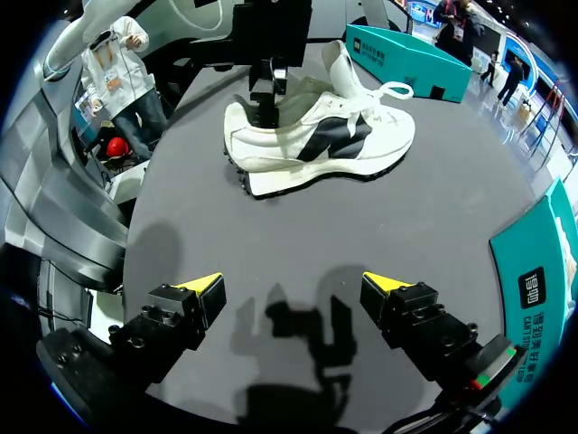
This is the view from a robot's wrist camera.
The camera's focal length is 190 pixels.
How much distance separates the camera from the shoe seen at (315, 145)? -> 20.4 cm
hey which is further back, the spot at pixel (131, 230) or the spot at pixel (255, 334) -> the spot at pixel (131, 230)
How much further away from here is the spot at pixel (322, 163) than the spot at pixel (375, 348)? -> 8.0 cm
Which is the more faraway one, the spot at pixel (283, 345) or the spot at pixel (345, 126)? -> the spot at pixel (345, 126)
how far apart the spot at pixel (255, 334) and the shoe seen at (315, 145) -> 22.4 cm
